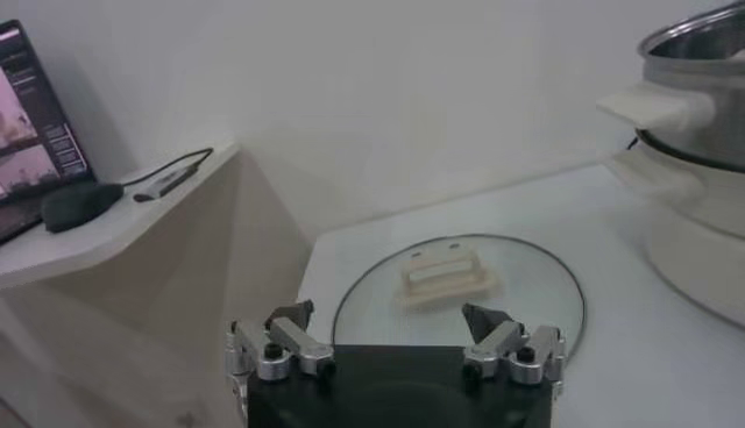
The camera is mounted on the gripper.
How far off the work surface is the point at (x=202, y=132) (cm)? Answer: 22.7
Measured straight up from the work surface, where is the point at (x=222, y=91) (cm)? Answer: 27.6
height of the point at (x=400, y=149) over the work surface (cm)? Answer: 10.7
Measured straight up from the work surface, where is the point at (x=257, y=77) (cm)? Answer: 27.9
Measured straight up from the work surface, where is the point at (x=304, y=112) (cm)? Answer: 20.9
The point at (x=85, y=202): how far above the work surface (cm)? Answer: 22.5
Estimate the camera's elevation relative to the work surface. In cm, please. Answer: 30.7
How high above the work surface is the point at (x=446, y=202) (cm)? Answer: 0.0
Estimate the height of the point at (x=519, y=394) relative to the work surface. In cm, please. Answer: 19.7
